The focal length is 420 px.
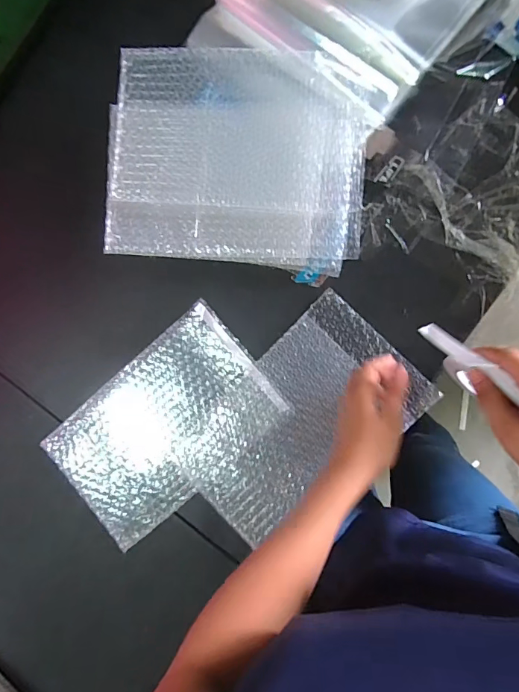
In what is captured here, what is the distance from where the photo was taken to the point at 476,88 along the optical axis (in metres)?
0.495

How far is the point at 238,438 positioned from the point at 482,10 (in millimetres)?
589

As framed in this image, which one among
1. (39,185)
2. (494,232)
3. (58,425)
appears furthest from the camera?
(39,185)

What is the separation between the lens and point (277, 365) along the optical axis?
52.6 cm

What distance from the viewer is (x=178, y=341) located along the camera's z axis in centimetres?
55.3

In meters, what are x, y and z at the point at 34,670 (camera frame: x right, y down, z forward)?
(-0.319, 0.461, 0.600)

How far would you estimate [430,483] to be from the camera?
608 mm

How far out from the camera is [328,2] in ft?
1.699

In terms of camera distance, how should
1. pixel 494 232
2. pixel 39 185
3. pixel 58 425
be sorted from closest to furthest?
pixel 494 232 < pixel 58 425 < pixel 39 185

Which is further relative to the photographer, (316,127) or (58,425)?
(58,425)

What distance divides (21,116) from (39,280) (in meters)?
0.230

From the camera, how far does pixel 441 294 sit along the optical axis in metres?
0.508

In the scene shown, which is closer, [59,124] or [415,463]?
[59,124]

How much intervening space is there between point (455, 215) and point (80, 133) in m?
0.547

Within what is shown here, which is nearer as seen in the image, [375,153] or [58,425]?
[375,153]

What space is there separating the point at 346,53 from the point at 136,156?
275mm

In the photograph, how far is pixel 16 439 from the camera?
1.971 feet

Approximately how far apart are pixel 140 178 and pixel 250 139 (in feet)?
0.464

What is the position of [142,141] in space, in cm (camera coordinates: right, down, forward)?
(-14.1, -24.8, 51.2)

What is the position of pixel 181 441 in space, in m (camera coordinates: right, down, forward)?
(-0.100, 0.122, 0.544)

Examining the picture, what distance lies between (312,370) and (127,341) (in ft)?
1.049

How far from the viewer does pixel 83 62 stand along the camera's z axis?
1.988 feet

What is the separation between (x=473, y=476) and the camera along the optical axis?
0.591 meters
